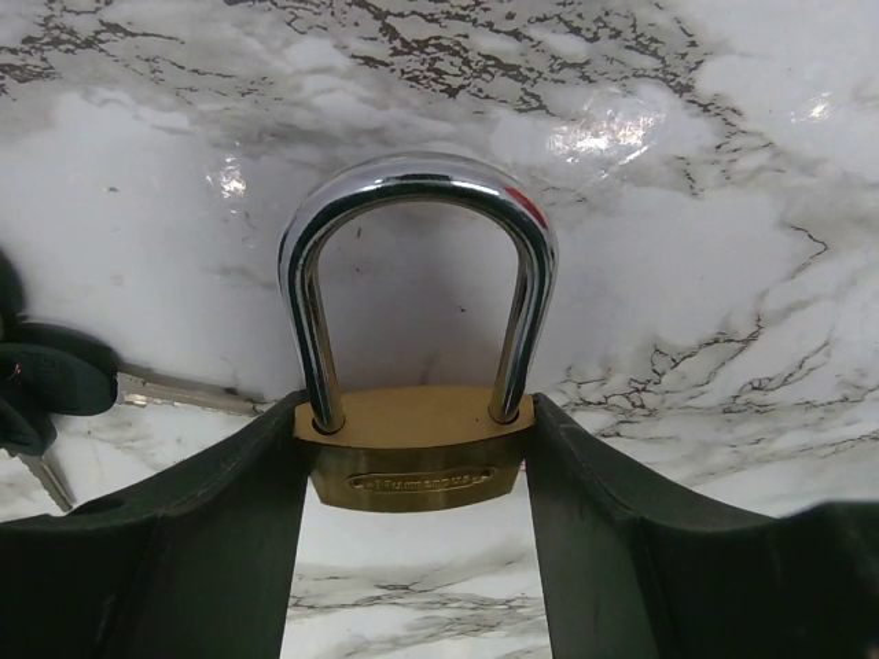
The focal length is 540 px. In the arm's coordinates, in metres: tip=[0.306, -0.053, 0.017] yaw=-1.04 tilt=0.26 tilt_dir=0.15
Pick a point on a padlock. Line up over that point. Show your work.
Padlock: pixel (415, 474)
Spot straight below the gripper: (420, 403)
Gap right in the picture ~ -0.003 m
Gap up in the picture ~ 0.003 m
Picture right, in the arm's axes = (cos(yaw), sin(yaw)) = (cos(-1.04), sin(-1.04)) = (0.506, -0.862)
Picture up, in the arm's axes = (-sin(yaw), cos(yaw)) = (0.862, 0.506)
Move = gap right * picture right + gap up * picture up = -0.003 * (0.506, -0.862) + 0.003 * (0.862, 0.506) = (0.001, 0.004) m
Goal = tip + move = (0.306, -0.053) + (0.001, 0.004) = (0.307, -0.049) m
Length of the move = sqrt(0.001**2 + 0.004**2) = 0.004 m
Already lined up (within 0.02 m)? 0.004 < 0.02, so yes
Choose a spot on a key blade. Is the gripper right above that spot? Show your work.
Key blade: pixel (180, 396)
Spot straight below the gripper: (420, 403)
Gap right in the picture ~ -0.065 m
Gap up in the picture ~ 0.004 m
Picture right, in the arm's axes = (cos(yaw), sin(yaw)) = (cos(-1.04), sin(-1.04)) = (0.506, -0.862)
Picture up, in the arm's axes = (-sin(yaw), cos(yaw)) = (0.862, 0.506)
Move = gap right * picture right + gap up * picture up = -0.065 * (0.506, -0.862) + 0.004 * (0.862, 0.506) = (-0.029, 0.058) m
Goal = tip + move = (0.306, -0.053) + (-0.029, 0.058) = (0.277, 0.005) m
Length of the move = sqrt((-0.029)**2 + 0.058**2) = 0.065 m
Lined up (within 0.02 m)? 0.065 >= 0.02, so no
